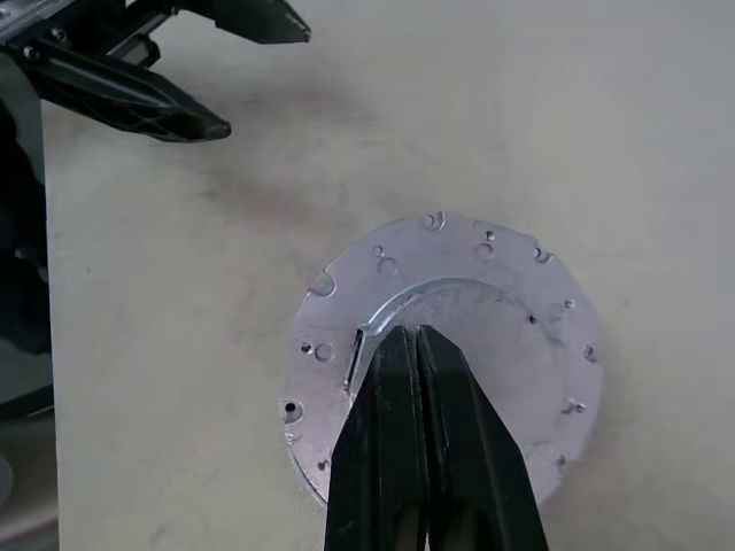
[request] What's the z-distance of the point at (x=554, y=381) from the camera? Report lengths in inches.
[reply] I'd estimate 4.4 in.
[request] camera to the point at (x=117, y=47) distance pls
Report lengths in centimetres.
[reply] The point at (x=117, y=47) sits about 19.5 cm away.
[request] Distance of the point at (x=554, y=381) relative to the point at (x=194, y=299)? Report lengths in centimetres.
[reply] Somewhere around 14.9 cm.
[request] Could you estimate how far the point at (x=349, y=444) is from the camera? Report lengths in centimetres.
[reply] It's roughly 6.7 cm from the lens.
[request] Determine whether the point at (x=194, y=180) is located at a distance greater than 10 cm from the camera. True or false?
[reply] True
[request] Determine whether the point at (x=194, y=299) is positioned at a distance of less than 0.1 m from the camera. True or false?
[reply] False
